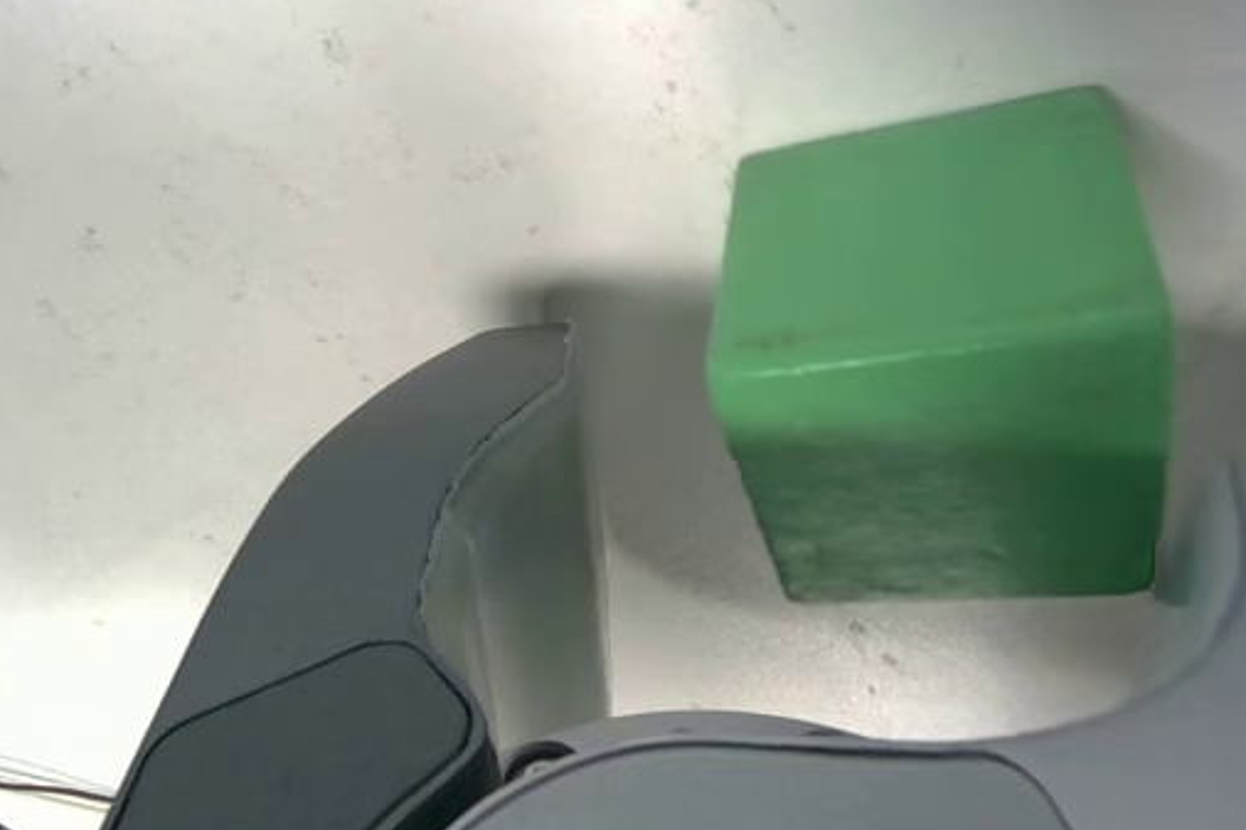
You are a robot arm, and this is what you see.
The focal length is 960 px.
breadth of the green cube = 0.04 m.
